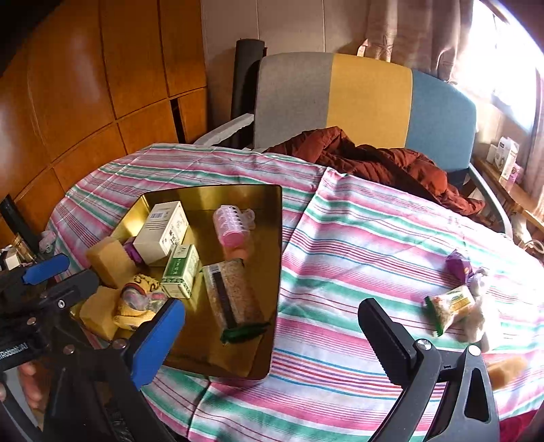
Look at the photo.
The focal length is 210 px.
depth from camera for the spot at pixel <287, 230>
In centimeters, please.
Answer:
33 cm
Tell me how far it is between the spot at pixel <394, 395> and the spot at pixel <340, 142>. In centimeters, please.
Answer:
64 cm
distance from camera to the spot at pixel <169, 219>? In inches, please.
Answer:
11 in
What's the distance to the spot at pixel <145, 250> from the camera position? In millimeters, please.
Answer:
261 mm
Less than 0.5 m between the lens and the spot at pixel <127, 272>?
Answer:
Yes
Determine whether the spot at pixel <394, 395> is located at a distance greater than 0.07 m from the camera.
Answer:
Yes
